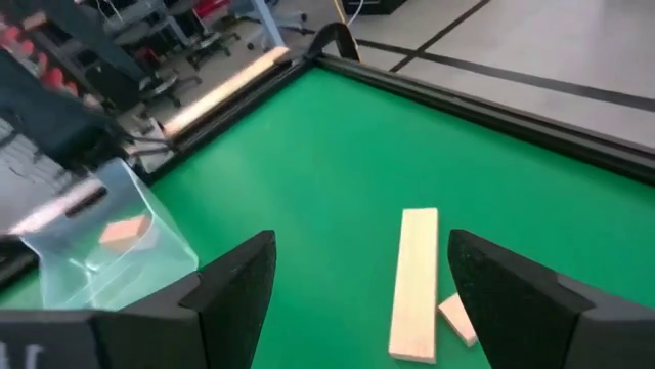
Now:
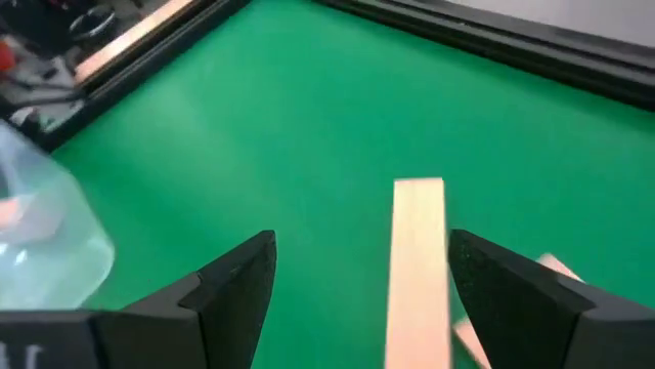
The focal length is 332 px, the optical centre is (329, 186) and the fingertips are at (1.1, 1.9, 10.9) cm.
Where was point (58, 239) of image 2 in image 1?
[156, 250]
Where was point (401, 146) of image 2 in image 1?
[410, 186]
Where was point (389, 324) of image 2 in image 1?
[393, 319]
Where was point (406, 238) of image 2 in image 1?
[409, 251]
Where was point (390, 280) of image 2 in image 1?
[396, 283]
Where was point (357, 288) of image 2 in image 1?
[373, 288]
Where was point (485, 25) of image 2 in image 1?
[479, 102]
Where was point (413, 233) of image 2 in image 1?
[415, 247]
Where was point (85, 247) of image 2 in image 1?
[178, 255]
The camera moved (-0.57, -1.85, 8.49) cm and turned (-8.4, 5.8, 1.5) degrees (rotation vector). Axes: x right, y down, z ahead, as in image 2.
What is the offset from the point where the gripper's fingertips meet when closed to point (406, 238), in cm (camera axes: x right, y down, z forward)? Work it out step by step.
Same point in image 1: (409, 251)
Lens distortion: small
With the camera's turn undone = (409, 251) rotated by (8.4, -5.8, -1.5) degrees = (374, 199)
Parallax in y = 199 - 238 = -39 px
Pixels from centre = 199 - 186 = 13 px
Depth = (focal length · move down - pixels from centre · move ahead) / parallax = (332 · (-1.85) - 13 · 8.49) / (-39) = (-614.2 - 110.37) / (-39) = -724.57 / (-39) = 18.6 cm
Right of the camera = (x - centre x) · depth / focal length = (406 - 329) · 18.6 / 332 = 4.3 cm
Down from the camera = (y - centre y) · depth / focal length = (238 - 186) · 18.6 / 332 = 2.9 cm
From the fingertips = (right, down, depth) - fingertips = (4.3, 2.9, 18.6) - (1.1, 1.9, 10.9) = (3.2, 1.0, 7.7) cm
Would the fingertips close on that exact spot? no
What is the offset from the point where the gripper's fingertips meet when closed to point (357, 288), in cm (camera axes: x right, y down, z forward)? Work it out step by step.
Same point in image 1: (373, 288)
Lens distortion: small
With the camera's turn undone = (373, 288) rotated by (8.4, -5.8, -1.5) degrees = (340, 235)
Parallax in y = 235 - 288 = -53 px
Pixels from centre = 235 - 186 = 49 px
Depth = (focal length · move down - pixels from centre · move ahead) / parallax = (332 · (-1.85) - 49 · 8.49) / (-53) = (-614.2 - 416.01) / (-53) = -1030.21 / (-53) = 19.4 cm
Right of the camera = (x - centre x) · depth / focal length = (357 - 329) · 19.4 / 332 = 1.6 cm
Down from the camera = (y - centre y) · depth / focal length = (288 - 186) · 19.4 / 332 = 6.0 cm
From the fingertips = (right, down, depth) - fingertips = (1.6, 6.0, 19.4) - (1.1, 1.9, 10.9) = (0.5, 4.1, 8.5) cm
Would the fingertips close on that exact spot? no
